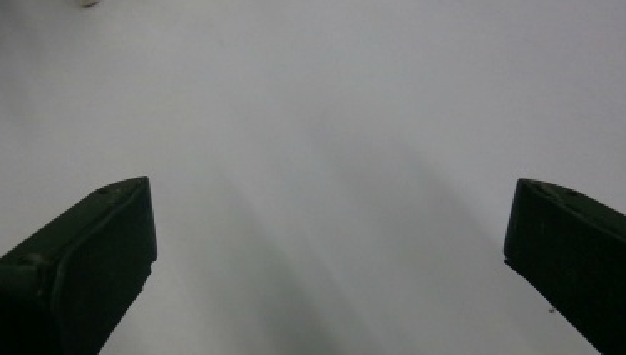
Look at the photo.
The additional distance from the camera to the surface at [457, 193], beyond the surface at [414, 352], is 31 millimetres.
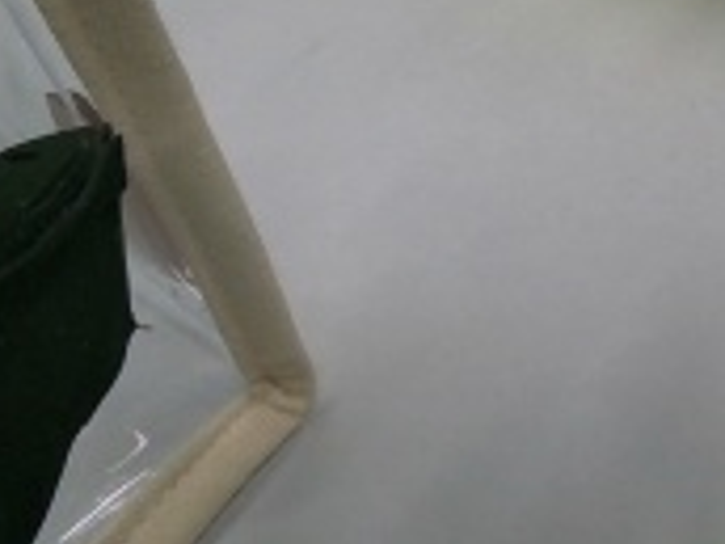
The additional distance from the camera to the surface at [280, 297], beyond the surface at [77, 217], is 55 millimetres.
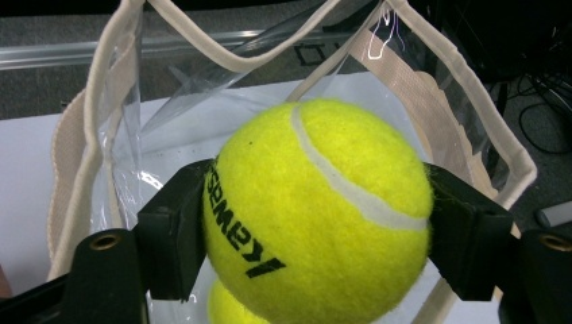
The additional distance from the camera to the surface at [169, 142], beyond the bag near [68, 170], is 179 millimetres.
